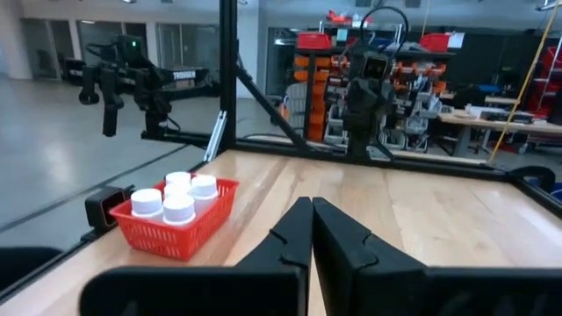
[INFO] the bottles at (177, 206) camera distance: 1 ft
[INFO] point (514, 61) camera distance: 12 ft
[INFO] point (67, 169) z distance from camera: 8 ft
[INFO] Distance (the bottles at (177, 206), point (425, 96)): 8 ft
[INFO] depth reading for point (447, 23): 14 ft
